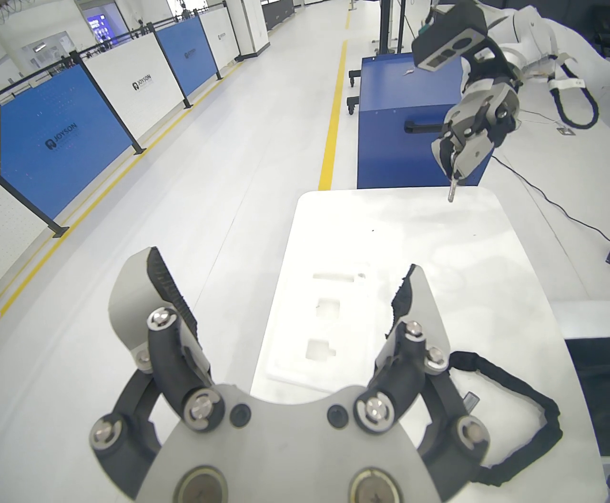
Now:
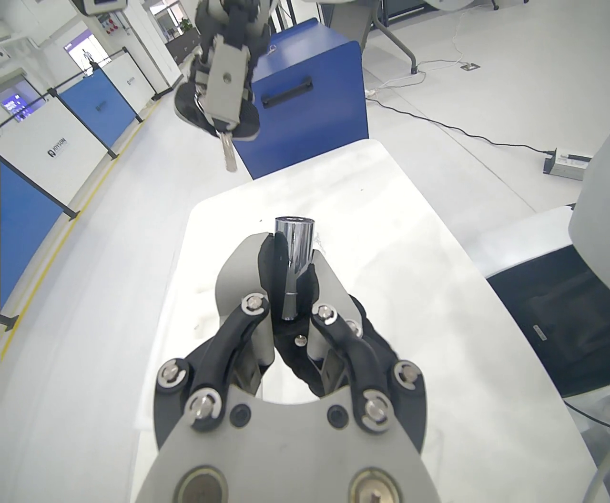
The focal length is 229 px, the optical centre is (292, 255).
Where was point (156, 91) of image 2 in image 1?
[241, 53]
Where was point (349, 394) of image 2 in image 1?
on the gripper
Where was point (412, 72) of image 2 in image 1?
hidden
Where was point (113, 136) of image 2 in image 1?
[192, 86]
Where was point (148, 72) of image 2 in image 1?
[240, 31]
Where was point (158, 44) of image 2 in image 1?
[256, 5]
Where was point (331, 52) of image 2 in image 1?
hidden
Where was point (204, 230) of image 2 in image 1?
[313, 220]
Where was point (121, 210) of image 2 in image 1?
[187, 161]
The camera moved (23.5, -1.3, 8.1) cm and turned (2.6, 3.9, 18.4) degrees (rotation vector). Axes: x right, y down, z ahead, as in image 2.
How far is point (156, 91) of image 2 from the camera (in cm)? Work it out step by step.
In image 1: (241, 53)
Lens distortion: too large to triangulate
Depth ≈ 494.7 cm
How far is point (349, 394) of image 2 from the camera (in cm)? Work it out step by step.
In image 1: it moves with the camera, so can't triangulate
Depth ≈ 6.4 cm
